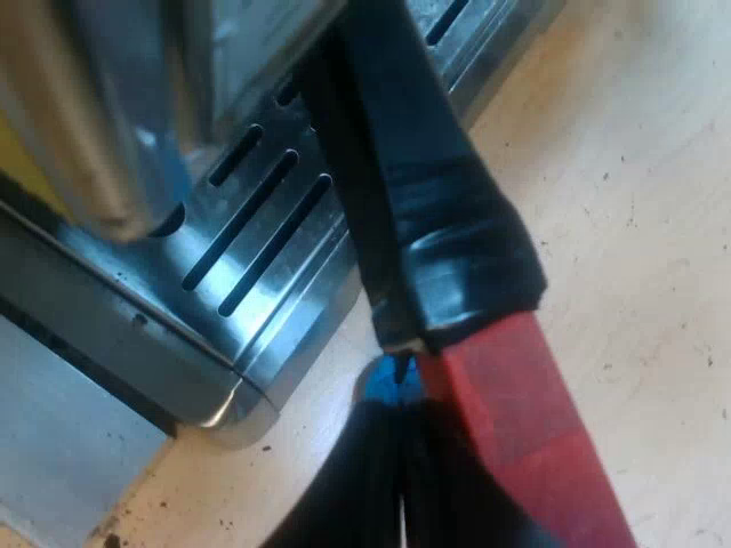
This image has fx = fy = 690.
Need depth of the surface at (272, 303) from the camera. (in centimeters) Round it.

~25 cm

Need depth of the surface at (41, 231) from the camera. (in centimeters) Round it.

~24 cm

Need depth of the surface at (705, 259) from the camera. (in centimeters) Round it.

~35 cm

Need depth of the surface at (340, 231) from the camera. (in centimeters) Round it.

~26 cm

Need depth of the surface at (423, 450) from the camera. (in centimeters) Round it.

~10 cm

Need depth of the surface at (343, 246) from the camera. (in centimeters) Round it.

~26 cm

